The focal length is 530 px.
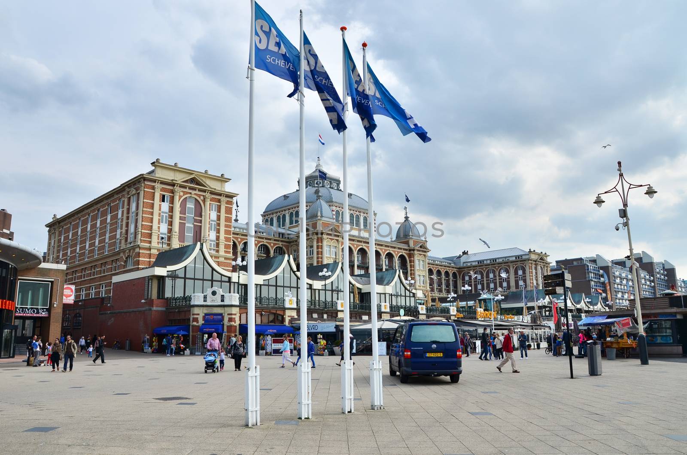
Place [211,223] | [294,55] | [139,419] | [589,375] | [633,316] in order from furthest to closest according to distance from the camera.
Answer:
[211,223], [633,316], [589,375], [294,55], [139,419]

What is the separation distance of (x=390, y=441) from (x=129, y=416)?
5.31 m

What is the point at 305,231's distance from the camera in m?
10.5

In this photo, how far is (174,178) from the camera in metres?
59.2

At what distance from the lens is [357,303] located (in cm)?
6119

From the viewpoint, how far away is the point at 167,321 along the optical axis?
46.1 m

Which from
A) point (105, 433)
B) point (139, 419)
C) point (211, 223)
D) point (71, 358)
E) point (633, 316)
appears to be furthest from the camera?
point (211, 223)

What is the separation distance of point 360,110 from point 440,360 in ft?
28.5

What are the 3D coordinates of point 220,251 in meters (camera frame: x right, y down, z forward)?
(-14.44, 2.86, 62.94)

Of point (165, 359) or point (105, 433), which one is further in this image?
point (165, 359)

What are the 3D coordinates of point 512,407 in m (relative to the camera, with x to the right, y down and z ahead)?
(3.76, 4.01, 11.93)

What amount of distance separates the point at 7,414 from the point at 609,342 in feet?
97.5

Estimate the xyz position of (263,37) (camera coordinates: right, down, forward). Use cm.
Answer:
(-168, -398, 1119)

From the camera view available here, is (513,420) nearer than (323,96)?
Yes

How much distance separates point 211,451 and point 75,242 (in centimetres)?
7104

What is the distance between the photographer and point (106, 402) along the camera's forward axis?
12.8 meters

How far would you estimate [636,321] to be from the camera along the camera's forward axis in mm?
30578

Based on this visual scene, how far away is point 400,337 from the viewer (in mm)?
18875

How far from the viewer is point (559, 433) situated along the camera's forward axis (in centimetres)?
881

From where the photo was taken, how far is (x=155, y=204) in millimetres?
57062

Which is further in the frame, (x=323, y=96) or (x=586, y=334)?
(x=586, y=334)

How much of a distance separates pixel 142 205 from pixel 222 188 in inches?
407

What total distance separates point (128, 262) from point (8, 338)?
22124 mm
